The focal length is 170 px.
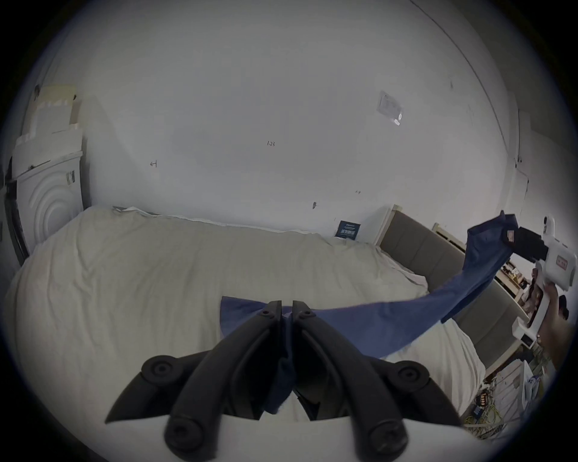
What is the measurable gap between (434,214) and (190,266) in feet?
6.609

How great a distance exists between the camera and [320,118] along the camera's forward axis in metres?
0.788

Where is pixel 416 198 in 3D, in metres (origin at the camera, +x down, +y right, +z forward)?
(-0.281, 1.076, 1.173)

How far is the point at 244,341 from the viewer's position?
0.063m

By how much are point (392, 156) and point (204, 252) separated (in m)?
1.252

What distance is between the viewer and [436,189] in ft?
3.891

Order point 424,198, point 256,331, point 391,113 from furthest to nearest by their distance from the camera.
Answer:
point 424,198 → point 391,113 → point 256,331

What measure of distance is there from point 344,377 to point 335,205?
1.062 metres

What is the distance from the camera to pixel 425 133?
0.913 m

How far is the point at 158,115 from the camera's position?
0.588 meters

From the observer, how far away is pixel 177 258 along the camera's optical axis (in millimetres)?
521

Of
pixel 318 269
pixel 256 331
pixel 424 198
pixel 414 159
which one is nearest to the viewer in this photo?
pixel 256 331

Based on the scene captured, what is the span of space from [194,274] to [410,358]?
0.763 meters

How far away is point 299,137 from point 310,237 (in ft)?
1.860

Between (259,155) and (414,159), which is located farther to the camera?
(414,159)

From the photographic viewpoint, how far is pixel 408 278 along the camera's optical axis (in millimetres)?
766

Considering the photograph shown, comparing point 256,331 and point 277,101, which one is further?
point 277,101

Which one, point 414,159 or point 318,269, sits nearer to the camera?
point 318,269

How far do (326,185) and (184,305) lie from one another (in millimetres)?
914

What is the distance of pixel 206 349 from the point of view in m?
0.293

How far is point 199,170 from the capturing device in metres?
0.787

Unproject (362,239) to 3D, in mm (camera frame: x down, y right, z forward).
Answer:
(63, 561, 1226)

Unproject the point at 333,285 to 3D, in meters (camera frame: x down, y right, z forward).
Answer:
(0.211, 0.172, 0.631)
